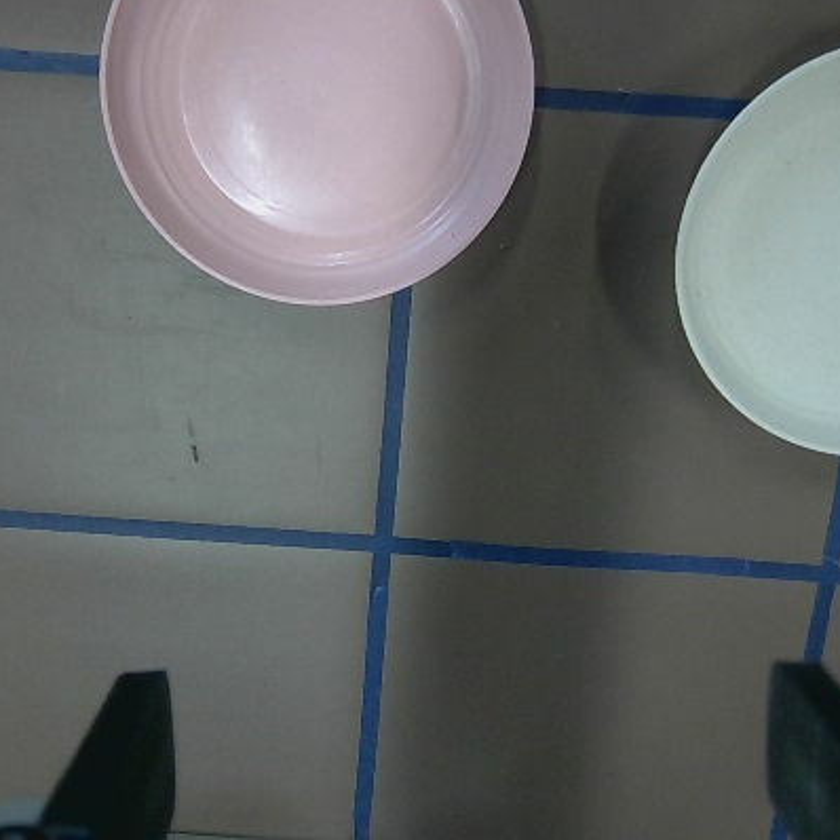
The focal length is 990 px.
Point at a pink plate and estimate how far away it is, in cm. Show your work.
Position in the image: (319, 49)
Opposite edges: (102, 81), (532, 81)
Apparent size = 532 - 102 = 430 px
True size ≈ 19.8 cm
Distance = focal length · true size / apparent size = 990 · 19.8 / 430 = 45.6 cm
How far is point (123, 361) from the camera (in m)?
0.503
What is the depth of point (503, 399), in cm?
50.5
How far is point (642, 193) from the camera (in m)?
0.478
